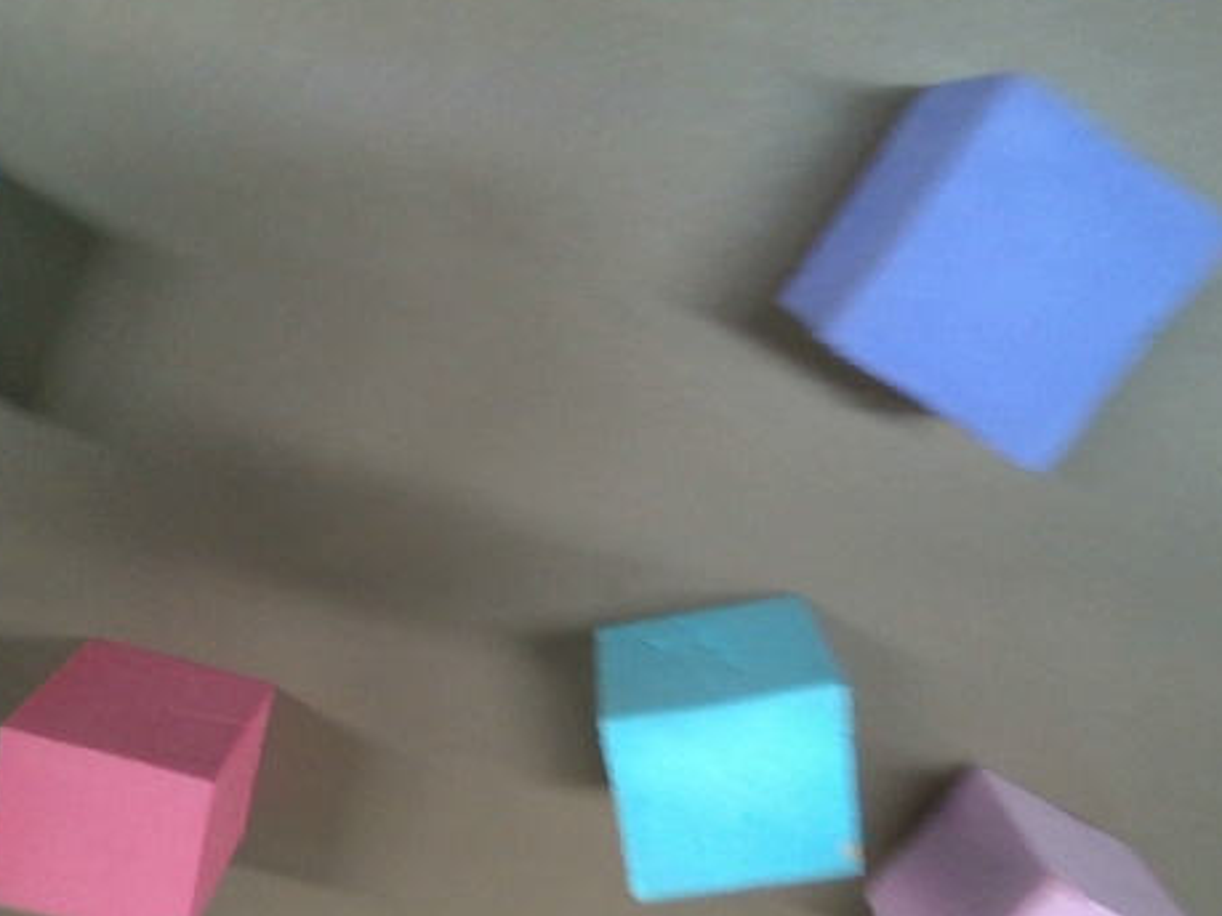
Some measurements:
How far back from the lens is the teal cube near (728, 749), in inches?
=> About 10.3 in
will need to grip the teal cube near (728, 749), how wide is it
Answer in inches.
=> About 2.5 in
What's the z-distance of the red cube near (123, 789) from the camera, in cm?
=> About 27.3 cm
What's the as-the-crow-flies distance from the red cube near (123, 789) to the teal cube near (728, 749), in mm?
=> About 159 mm
